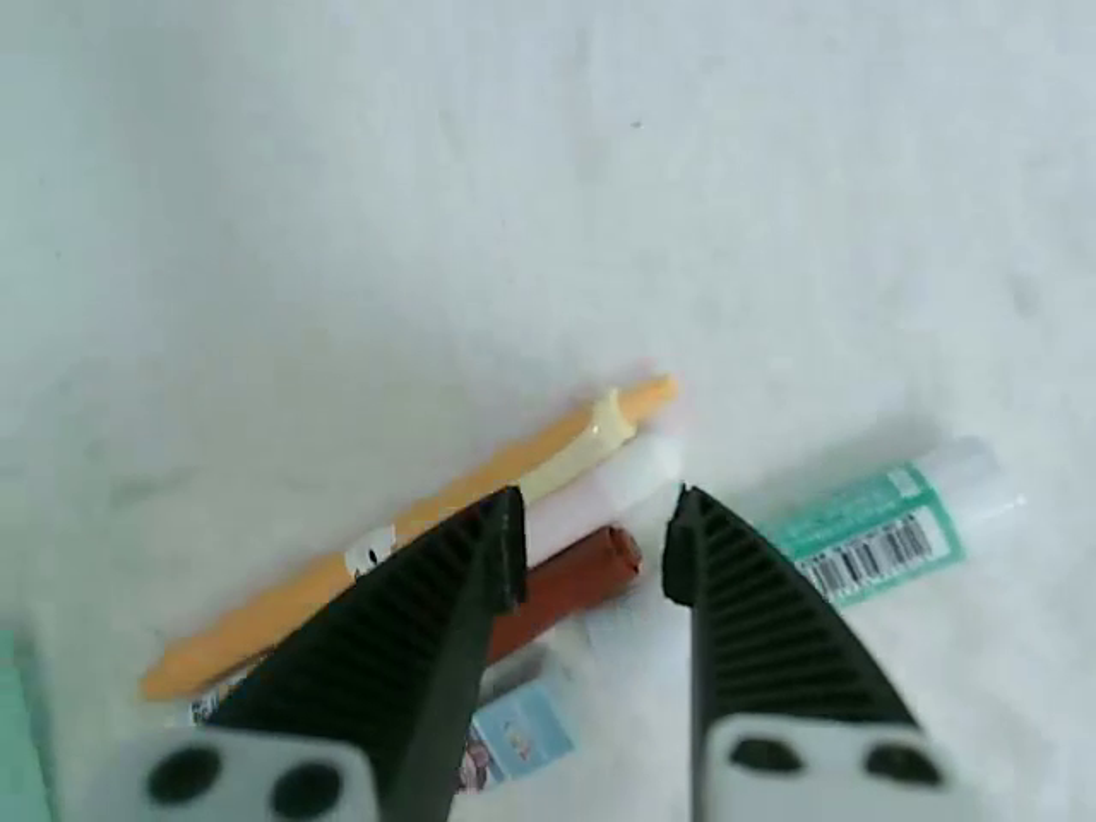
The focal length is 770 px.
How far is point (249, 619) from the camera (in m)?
0.18
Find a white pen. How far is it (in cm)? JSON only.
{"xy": [601, 488], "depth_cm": 17.2}
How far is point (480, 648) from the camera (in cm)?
11.9
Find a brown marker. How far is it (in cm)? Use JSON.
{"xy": [576, 583], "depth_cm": 16.3}
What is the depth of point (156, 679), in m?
0.19
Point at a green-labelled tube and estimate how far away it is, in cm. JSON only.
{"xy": [874, 521], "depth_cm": 14.6}
